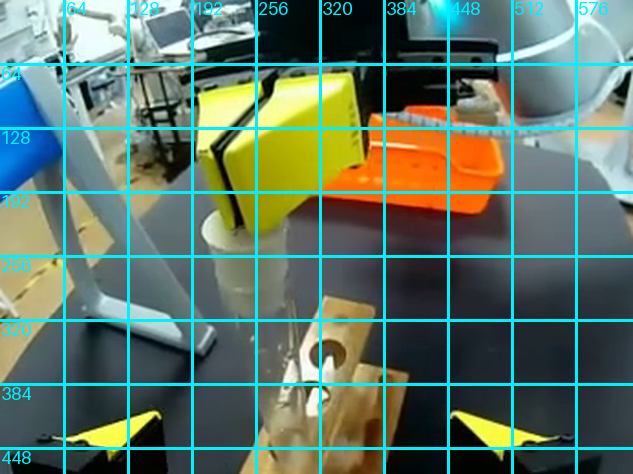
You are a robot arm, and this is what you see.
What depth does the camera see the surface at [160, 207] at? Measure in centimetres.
approx. 53.1 cm

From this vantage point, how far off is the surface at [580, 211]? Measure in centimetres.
approx. 45.8 cm

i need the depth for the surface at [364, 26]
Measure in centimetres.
approx. 13.6 cm

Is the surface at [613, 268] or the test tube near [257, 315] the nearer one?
the test tube near [257, 315]

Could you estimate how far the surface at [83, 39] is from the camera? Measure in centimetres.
approx. 393.8 cm

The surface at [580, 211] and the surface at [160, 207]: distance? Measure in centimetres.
approx. 60.3 cm

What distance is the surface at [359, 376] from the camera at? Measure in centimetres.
approx. 28.4 cm

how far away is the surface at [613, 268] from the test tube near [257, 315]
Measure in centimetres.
approx. 45.9 cm

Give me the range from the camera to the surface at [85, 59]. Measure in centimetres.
approx. 409.8 cm

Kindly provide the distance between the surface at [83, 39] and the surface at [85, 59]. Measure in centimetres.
approx. 29.0 cm

